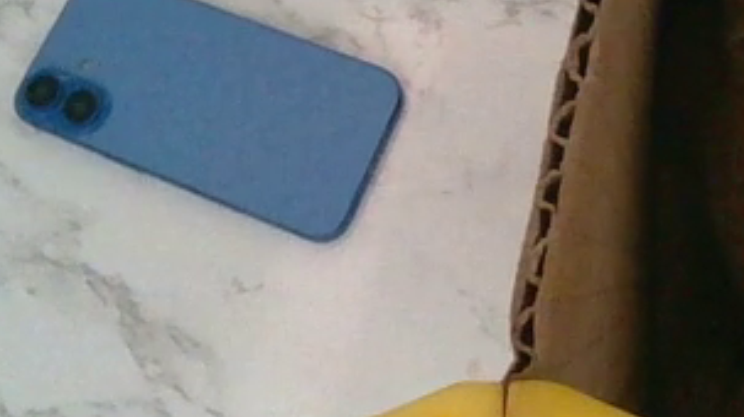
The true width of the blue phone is 72 mm.
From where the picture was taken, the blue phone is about 368 mm away.
